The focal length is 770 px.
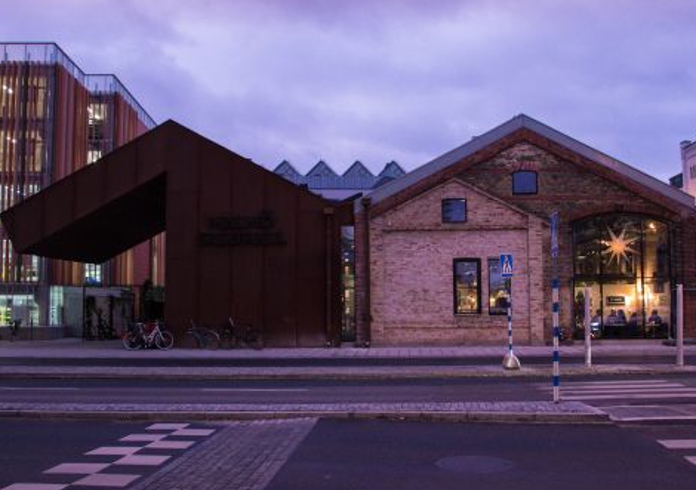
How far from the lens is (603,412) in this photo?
465 inches

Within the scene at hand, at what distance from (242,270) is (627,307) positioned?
1550 cm

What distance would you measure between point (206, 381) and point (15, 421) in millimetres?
7190

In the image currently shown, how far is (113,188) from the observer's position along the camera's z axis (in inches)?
1214

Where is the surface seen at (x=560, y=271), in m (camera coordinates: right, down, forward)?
(8.51, 1.07, 30.70)

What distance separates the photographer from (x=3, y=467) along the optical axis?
8.96 metres

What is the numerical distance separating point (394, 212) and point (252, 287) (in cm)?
637

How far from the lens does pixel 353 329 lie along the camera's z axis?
3137 centimetres

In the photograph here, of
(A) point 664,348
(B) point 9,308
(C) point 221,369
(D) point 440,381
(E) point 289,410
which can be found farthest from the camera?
(B) point 9,308

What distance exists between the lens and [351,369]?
20552 mm

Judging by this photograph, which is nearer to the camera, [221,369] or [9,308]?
[221,369]

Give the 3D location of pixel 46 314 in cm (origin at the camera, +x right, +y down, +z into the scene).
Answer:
(-1823, 420, 4763)

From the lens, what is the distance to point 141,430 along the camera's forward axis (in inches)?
452

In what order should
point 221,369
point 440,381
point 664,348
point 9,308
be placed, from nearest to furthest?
point 440,381 < point 221,369 < point 664,348 < point 9,308

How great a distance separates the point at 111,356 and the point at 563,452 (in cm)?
2158

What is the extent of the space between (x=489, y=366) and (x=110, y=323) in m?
26.0

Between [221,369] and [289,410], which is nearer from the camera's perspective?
[289,410]

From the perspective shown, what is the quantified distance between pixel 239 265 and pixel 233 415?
61.5 ft

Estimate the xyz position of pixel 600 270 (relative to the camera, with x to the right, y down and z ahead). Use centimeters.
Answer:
(1018, 102, 3084)

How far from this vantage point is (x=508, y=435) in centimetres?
1052

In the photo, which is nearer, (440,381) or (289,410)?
(289,410)

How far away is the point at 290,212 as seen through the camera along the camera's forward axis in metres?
30.9

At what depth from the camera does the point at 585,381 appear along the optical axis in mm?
17382
